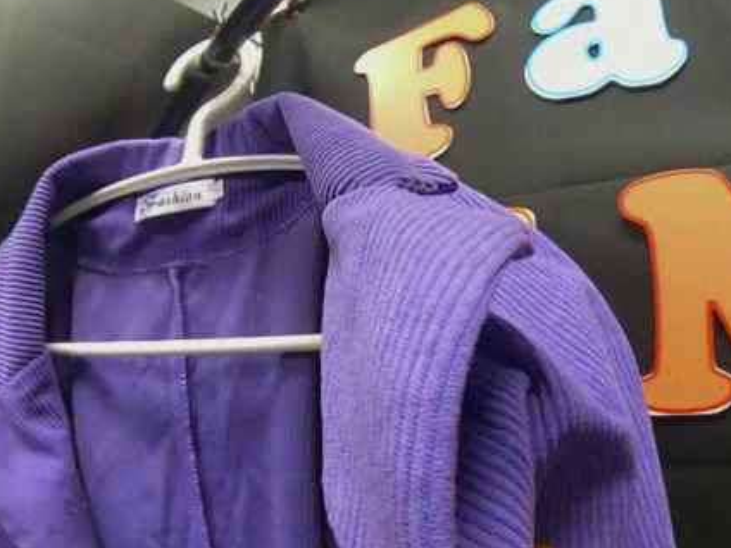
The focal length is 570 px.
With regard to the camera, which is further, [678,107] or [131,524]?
[678,107]

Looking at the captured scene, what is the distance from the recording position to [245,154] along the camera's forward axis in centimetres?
27.0

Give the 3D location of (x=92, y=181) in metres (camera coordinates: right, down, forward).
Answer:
(-0.158, -0.060, 0.285)

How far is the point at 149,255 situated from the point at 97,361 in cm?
7.0

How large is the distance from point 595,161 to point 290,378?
0.531 meters

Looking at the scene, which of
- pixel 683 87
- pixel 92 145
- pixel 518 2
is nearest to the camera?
pixel 683 87

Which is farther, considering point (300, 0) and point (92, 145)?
point (300, 0)

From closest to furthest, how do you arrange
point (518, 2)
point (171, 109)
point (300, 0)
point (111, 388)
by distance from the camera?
point (111, 388), point (171, 109), point (518, 2), point (300, 0)

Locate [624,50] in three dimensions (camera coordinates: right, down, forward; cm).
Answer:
(32.7, -34.6, 62.4)

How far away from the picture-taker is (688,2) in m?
0.572

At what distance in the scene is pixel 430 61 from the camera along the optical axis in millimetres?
852

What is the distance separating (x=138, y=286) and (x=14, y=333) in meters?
0.077

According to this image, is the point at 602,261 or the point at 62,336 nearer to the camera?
the point at 62,336

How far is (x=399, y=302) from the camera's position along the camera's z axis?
119mm

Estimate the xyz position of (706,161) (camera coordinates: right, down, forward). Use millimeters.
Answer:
(377, -154, 529)

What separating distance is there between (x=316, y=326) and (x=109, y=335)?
0.402 ft

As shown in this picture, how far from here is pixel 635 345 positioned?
0.558 metres

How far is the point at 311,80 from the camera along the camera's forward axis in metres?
1.056

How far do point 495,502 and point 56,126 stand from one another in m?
1.090

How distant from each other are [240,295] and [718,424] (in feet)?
1.672

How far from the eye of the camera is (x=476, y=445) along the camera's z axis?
0.117 m

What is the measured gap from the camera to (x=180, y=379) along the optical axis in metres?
0.276

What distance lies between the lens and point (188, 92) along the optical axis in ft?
1.007
